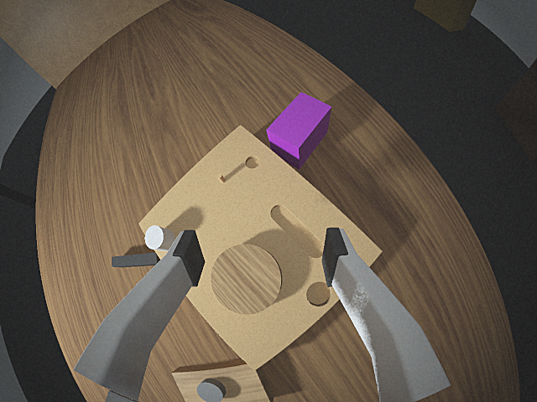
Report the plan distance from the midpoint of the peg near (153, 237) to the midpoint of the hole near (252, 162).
4.3 inches
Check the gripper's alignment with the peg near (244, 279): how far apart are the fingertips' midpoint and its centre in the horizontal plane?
1.1 inches
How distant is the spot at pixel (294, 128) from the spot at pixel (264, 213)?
3.1 inches
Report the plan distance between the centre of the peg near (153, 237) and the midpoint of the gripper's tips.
3.9 inches
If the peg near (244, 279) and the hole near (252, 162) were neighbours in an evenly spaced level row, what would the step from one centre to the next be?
4.0 inches
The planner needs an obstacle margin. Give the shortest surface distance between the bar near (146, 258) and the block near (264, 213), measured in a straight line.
0.2 inches
